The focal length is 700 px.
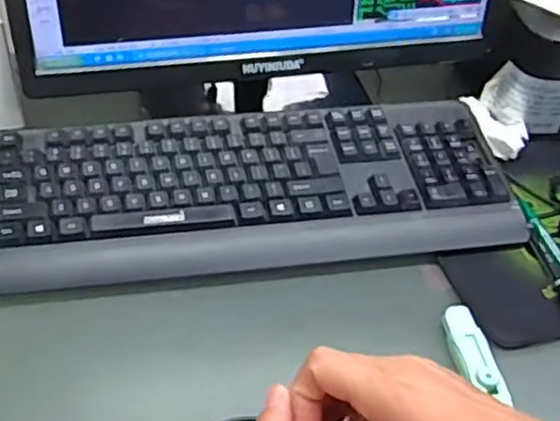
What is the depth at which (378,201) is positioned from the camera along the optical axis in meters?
0.587

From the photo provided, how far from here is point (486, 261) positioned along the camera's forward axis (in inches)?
23.14

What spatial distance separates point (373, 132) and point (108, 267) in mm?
267

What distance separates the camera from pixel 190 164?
58.7 cm

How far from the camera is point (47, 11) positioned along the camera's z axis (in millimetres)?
559

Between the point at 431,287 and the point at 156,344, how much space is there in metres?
0.220

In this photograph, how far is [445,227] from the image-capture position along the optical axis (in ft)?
1.945

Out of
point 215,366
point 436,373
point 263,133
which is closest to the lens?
point 436,373

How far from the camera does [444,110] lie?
67.4 cm

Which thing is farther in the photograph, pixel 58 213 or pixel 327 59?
pixel 327 59

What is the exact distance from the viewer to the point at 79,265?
1.734 feet

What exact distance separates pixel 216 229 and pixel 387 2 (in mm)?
265

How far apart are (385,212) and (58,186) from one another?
0.268 metres

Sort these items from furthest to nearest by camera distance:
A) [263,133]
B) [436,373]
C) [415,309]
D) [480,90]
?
[480,90], [263,133], [415,309], [436,373]

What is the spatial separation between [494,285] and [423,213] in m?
0.080

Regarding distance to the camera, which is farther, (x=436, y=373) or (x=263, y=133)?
(x=263, y=133)

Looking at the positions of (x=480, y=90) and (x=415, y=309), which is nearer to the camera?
(x=415, y=309)

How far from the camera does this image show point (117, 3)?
90.2 centimetres

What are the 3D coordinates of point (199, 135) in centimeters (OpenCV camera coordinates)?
(-7.2, -6.6, 61.1)

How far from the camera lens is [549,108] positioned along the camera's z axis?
0.677m

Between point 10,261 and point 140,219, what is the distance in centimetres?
10.3

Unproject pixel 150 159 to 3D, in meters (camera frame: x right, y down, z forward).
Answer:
(-0.111, -0.044, 0.586)

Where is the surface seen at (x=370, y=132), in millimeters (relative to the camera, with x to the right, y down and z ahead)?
(80, -71, 635)
